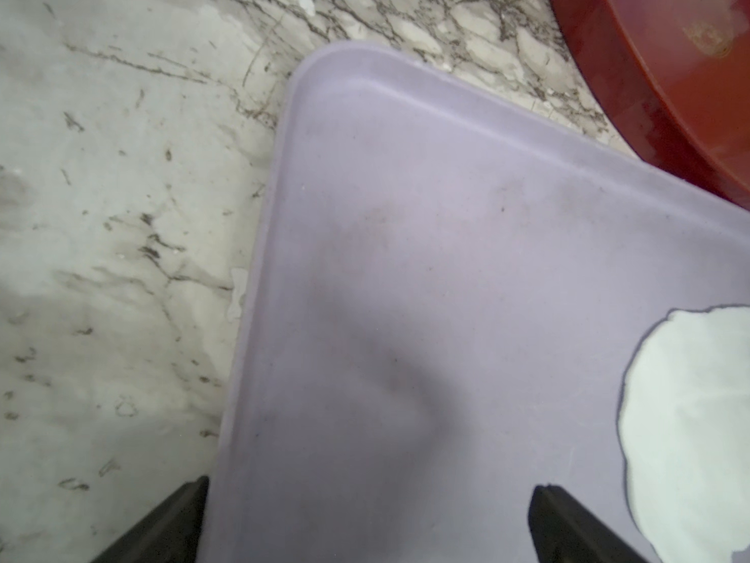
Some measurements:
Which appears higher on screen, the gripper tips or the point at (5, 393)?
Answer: the point at (5, 393)
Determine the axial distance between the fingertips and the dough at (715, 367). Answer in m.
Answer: 0.076 metres
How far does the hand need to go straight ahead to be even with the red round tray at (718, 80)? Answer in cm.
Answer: 20.6 centimetres
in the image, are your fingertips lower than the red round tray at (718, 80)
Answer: yep
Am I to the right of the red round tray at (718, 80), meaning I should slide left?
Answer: nope
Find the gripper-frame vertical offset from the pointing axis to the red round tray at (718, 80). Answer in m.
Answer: up 0.112 metres
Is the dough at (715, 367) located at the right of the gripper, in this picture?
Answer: yep
